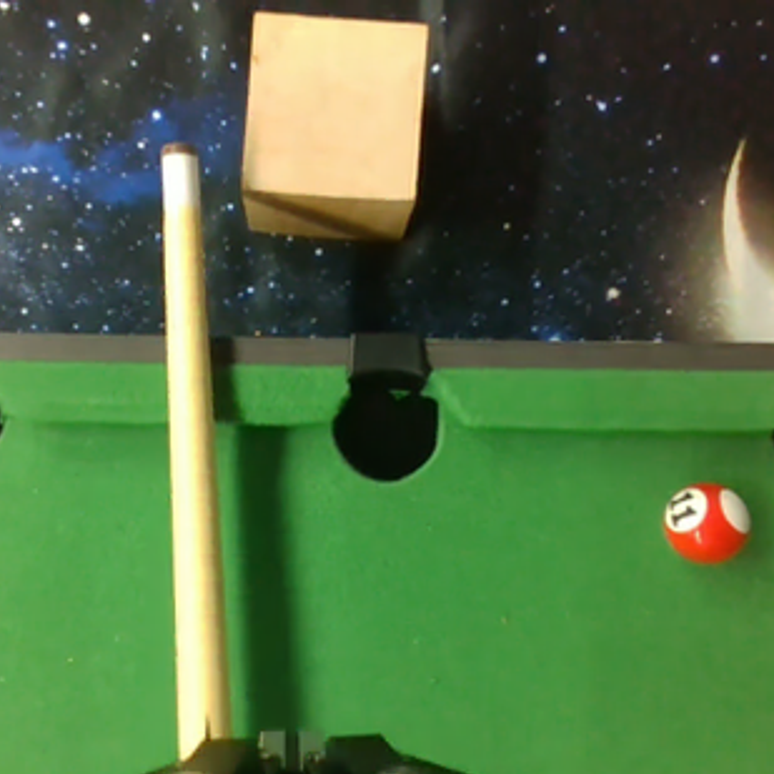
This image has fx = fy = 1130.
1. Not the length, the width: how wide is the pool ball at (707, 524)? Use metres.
About 0.025 metres
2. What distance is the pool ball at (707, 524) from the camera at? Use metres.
About 0.348 metres
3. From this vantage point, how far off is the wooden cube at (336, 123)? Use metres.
About 0.373 metres
